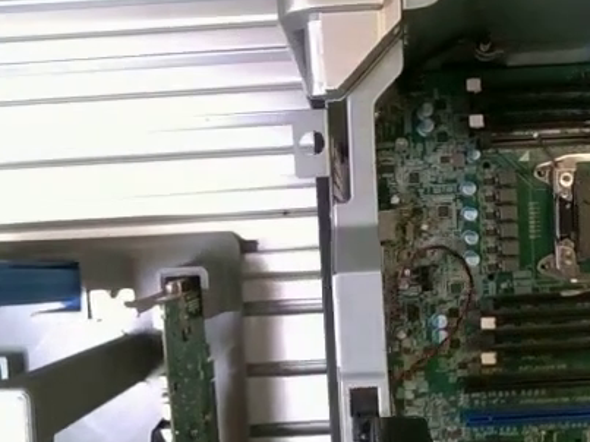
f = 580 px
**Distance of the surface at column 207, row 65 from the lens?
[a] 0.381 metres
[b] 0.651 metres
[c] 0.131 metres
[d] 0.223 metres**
a

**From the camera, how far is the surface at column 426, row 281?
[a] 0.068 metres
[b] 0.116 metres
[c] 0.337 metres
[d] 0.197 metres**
c

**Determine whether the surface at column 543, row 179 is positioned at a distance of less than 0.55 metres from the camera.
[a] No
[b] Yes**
b

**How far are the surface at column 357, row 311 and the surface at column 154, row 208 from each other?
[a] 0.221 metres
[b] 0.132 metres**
a

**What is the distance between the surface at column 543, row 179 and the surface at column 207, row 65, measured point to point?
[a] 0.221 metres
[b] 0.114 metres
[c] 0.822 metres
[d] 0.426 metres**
a

